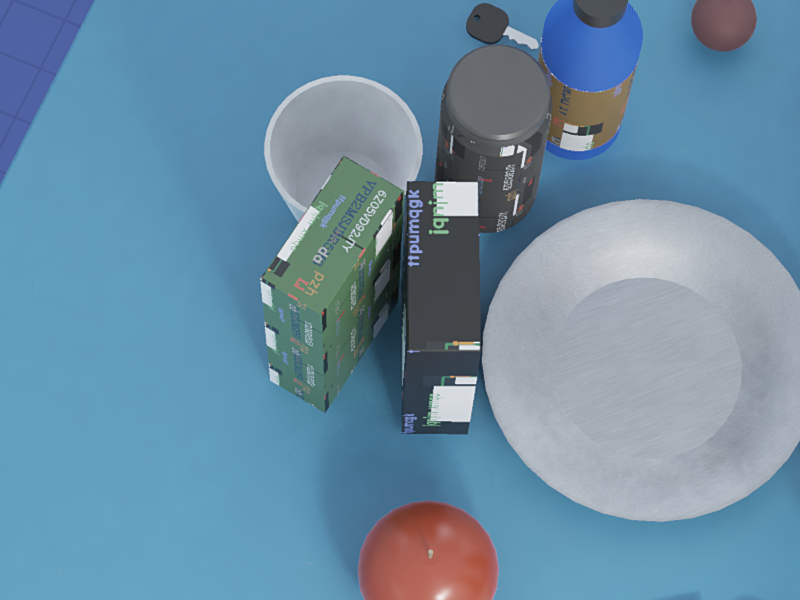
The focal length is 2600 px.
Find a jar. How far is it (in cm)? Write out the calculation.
Pixel: (495, 131)
Endpoints: (438, 132), (545, 144)
Apparent size = sqrt((545 - 438)^2 + (144 - 132)^2) = 108 px
Actual size: about 6.0 cm
Depth = focal length * actual size / apparent size = 2600 * 6.0 / 108 = 144.4 cm
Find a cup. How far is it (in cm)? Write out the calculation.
Pixel: (337, 132)
Endpoints: (266, 159), (417, 125)
Apparent size = sqrt((417 - 266)^2 + (159 - 125)^2) = 155 px
Actual size: about 8.9 cm
Depth = focal length * actual size / apparent size = 2600 * 8.9 / 155 = 149.3 cm
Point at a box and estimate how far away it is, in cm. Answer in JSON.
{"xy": [333, 283], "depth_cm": 134.5}
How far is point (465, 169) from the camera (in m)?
1.459
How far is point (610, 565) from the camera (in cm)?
148.6
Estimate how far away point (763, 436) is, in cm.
149.7
